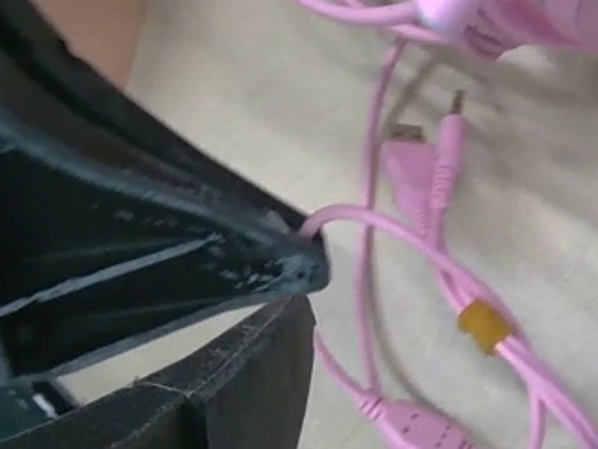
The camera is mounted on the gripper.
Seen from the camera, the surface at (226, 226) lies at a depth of 204mm.
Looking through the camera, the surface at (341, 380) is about 296mm away.
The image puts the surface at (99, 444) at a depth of 86mm.
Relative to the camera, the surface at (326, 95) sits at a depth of 306mm.
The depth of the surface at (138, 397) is 102mm.
